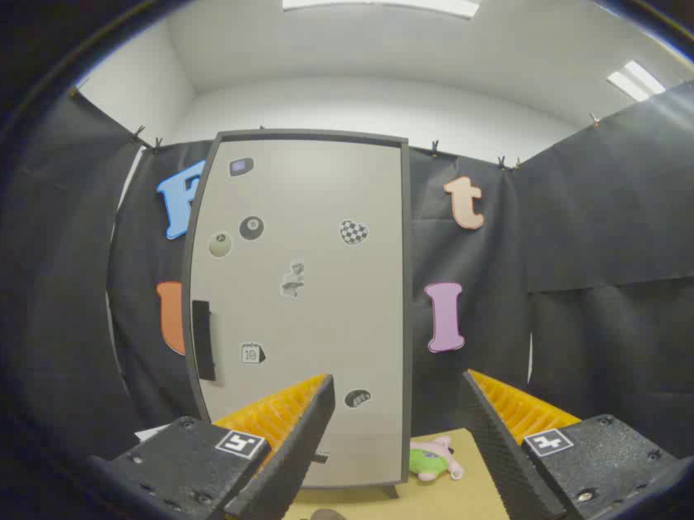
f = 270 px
the point at (598,332) depth (from camera)	0.544m
line length the point at (580,277) to the point at (586,134)	0.645m
depth to the point at (575,359)	0.619m
farther one between the point at (595,384) and the point at (510,229)	the point at (510,229)
camera-to-point at (586,134) distance	0.556m
